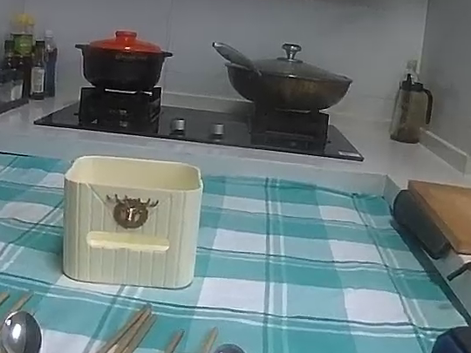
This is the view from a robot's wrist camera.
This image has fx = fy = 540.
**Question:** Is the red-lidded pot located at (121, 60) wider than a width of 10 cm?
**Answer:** Yes.

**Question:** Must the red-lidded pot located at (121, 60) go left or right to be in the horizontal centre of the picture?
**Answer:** Right.

